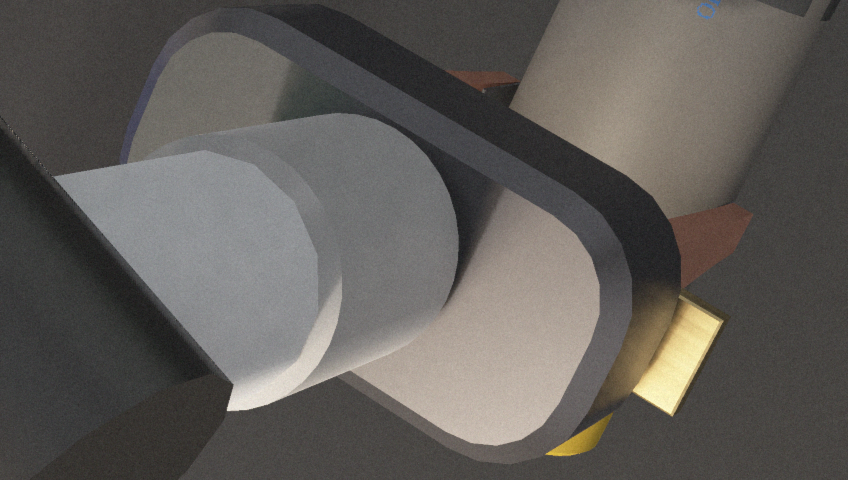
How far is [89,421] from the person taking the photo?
9.67 inches

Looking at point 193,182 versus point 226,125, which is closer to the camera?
point 193,182

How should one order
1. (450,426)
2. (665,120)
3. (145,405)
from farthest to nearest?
(665,120) → (450,426) → (145,405)

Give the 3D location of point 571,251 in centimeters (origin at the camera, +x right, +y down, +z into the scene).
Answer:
(2.6, 0.2, 36.7)

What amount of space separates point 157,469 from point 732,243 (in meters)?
0.248

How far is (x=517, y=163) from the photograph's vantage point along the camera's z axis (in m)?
0.373

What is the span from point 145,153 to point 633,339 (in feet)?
0.331

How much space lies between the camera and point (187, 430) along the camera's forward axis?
275mm

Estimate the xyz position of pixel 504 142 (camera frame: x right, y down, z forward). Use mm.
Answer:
(15, -18, 379)

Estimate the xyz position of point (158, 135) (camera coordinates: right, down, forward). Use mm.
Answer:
(-51, -20, 399)

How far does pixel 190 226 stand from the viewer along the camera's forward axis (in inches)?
11.81

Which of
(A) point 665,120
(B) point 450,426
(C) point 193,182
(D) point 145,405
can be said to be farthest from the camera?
(A) point 665,120

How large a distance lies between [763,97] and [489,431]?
5.80 inches

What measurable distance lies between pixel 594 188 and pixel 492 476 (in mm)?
389

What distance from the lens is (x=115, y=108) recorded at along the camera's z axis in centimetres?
80.0

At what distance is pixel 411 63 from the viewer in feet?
1.320

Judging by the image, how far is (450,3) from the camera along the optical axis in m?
0.819

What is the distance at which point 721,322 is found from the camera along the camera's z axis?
0.396 metres

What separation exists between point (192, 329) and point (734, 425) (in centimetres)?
49.5

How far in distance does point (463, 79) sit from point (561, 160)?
0.369 feet

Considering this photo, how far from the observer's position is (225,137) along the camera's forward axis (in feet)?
1.101

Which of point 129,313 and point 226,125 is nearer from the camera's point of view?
point 129,313
